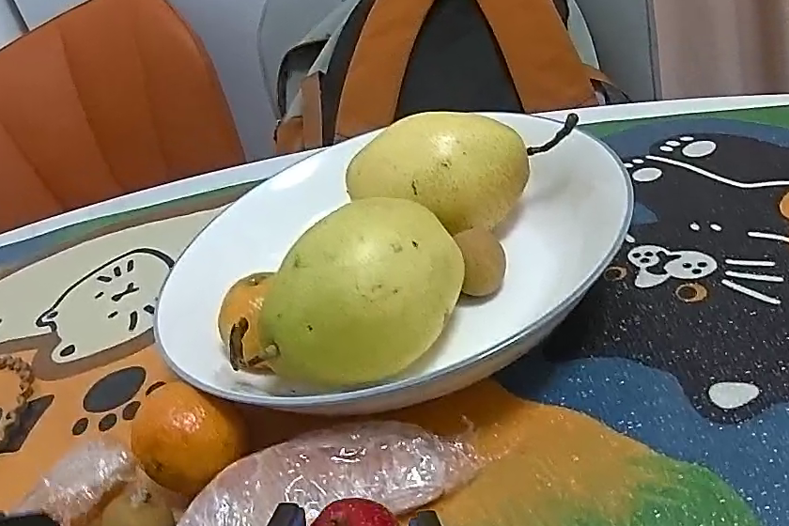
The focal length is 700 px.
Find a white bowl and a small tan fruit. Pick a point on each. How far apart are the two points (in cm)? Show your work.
White bowl: pixel (573, 216), depth ≈ 27.9 cm
Small tan fruit: pixel (484, 258), depth ≈ 27.4 cm
Offset in the image plane ≈ 4.4 cm
Depth offset = 27.9 − 27.4 = 0.5 cm
Distance = √(offset in the image plane² + depth offset²) = √(4.4² + 0.5²) = 4.4 cm
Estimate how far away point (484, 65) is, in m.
0.61
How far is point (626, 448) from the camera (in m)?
0.21
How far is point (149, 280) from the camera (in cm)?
41.5
